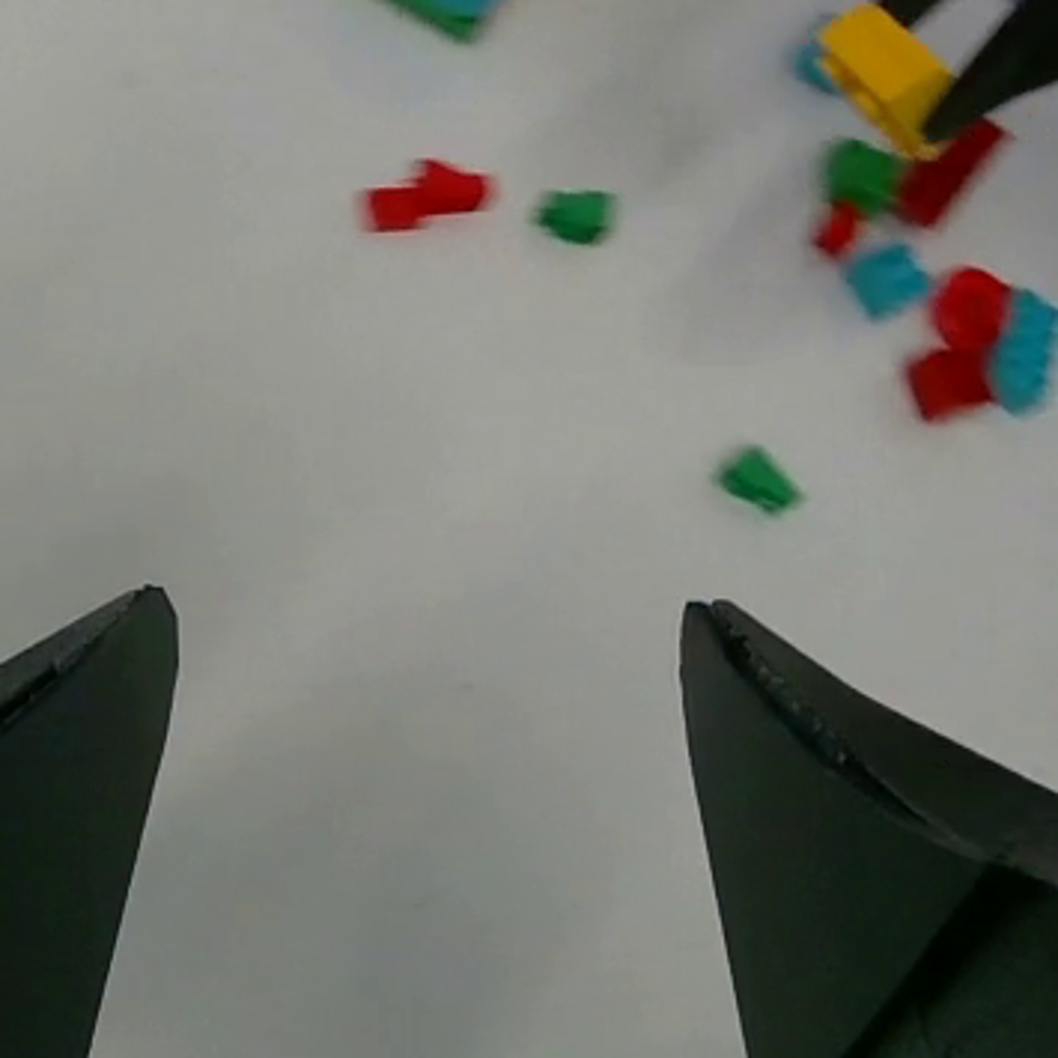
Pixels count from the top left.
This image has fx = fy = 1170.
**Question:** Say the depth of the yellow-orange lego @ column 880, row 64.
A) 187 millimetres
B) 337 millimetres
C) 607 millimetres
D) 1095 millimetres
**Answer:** B)

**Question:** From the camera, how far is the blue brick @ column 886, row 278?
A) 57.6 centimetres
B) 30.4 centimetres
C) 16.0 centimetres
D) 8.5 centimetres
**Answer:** A)

